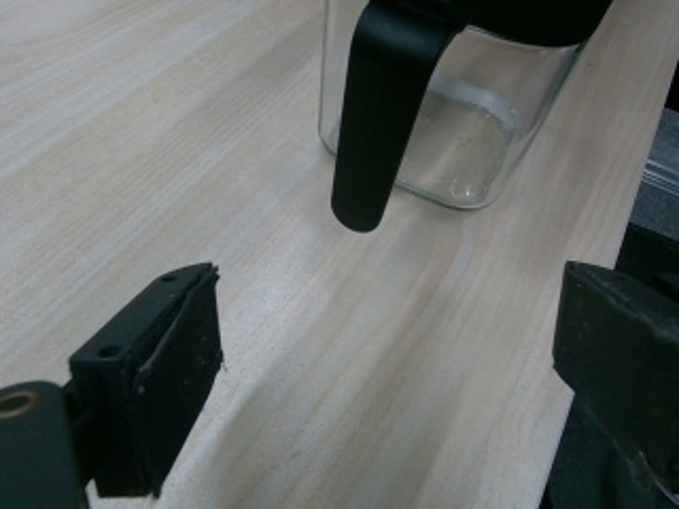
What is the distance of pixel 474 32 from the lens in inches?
4.33

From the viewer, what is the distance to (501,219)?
0.166 m

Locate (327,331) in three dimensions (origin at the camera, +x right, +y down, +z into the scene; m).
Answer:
(-0.003, 0.023, 0.136)

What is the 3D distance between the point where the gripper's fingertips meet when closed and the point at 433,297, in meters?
0.038

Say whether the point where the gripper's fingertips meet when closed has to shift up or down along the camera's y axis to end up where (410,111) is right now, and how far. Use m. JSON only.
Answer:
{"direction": "up", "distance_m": 0.039}

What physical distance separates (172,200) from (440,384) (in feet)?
0.345

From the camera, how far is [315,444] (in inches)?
4.65

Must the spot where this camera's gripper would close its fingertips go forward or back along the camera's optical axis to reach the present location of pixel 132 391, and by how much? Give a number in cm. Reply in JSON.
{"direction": "back", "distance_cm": 4.9}

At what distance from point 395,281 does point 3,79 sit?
0.170 metres

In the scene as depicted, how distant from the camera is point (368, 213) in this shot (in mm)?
127

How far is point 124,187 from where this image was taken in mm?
158

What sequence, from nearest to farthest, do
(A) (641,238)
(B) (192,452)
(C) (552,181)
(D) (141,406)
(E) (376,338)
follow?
(D) (141,406)
(B) (192,452)
(E) (376,338)
(C) (552,181)
(A) (641,238)

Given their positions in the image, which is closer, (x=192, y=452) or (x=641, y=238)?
(x=192, y=452)

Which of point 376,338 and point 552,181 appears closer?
point 376,338

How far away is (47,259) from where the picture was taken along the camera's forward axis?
14.0cm

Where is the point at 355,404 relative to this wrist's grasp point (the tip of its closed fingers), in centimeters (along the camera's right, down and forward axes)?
(-0.9, 3.4, 1.3)

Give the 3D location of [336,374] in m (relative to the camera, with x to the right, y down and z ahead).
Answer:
(-0.001, 0.034, 0.129)

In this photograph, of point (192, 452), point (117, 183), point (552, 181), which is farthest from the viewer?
point (552, 181)

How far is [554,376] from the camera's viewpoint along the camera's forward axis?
135 mm

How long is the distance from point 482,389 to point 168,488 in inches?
3.40

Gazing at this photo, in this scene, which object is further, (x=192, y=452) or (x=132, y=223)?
(x=132, y=223)

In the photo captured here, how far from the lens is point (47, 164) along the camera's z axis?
0.523ft

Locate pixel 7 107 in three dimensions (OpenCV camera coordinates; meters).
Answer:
(-0.123, -0.055, 0.172)

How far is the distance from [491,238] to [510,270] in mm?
14

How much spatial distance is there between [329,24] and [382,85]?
5.2cm

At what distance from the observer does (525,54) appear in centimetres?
11.3

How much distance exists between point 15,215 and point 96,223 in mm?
25
